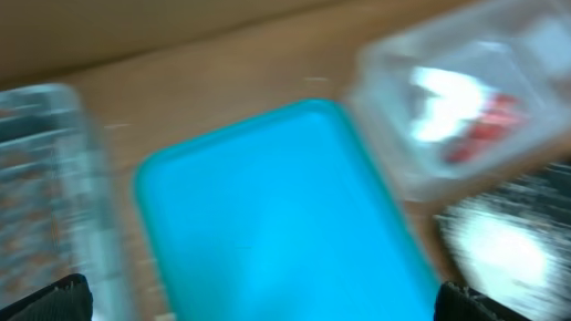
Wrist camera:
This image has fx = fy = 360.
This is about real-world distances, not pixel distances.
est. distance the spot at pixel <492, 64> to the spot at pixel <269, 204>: 42.9 centimetres.
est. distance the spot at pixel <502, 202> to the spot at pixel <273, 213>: 32.5 centimetres.
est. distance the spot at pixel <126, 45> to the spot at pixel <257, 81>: 19.1 centimetres.
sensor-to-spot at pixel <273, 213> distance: 46.9 centimetres.
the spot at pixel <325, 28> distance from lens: 58.5 centimetres.
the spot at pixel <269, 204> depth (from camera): 47.1 centimetres.
